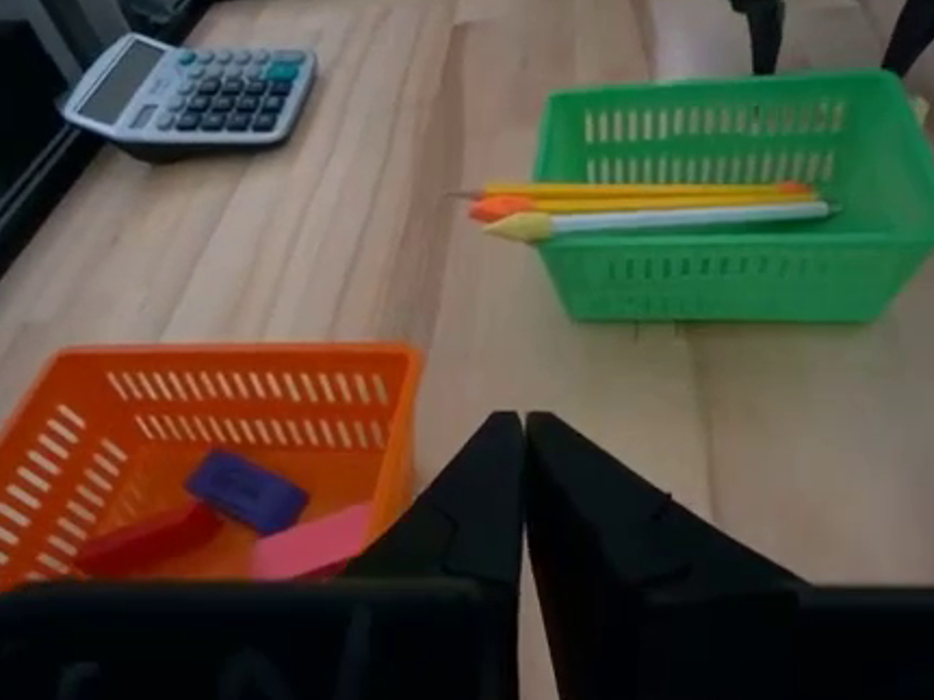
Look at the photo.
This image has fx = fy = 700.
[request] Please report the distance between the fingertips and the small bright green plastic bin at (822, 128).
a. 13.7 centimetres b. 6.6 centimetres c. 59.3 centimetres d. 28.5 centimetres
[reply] d. 28.5 centimetres
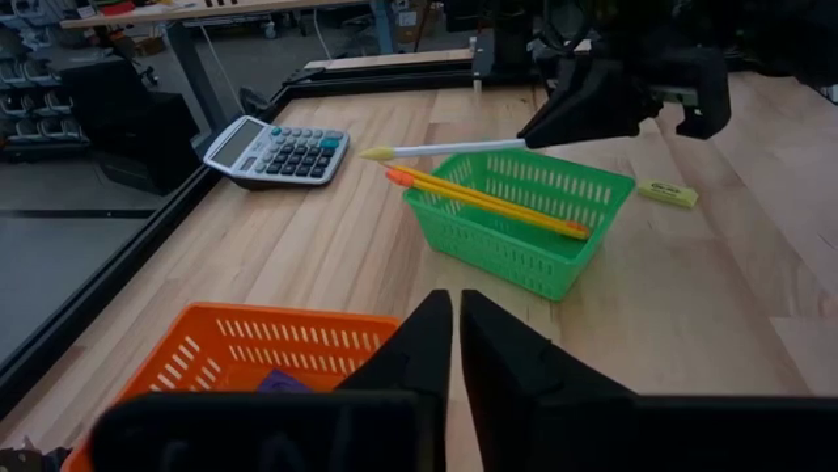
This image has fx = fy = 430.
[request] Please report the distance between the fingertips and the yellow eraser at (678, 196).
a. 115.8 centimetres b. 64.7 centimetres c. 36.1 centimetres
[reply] c. 36.1 centimetres
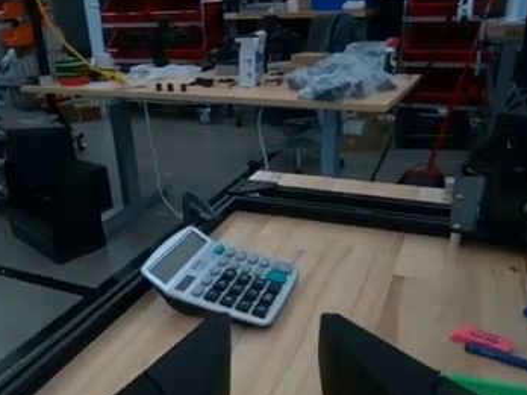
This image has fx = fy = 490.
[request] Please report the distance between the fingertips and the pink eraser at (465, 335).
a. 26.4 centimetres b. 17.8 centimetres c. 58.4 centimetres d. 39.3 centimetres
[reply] d. 39.3 centimetres
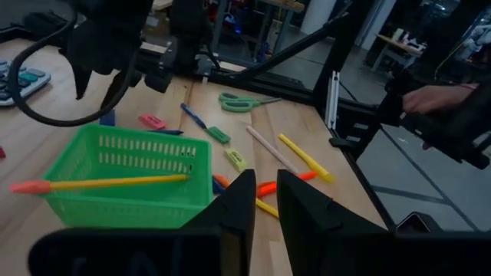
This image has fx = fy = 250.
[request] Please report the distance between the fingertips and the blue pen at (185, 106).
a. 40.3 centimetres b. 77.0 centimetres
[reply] a. 40.3 centimetres
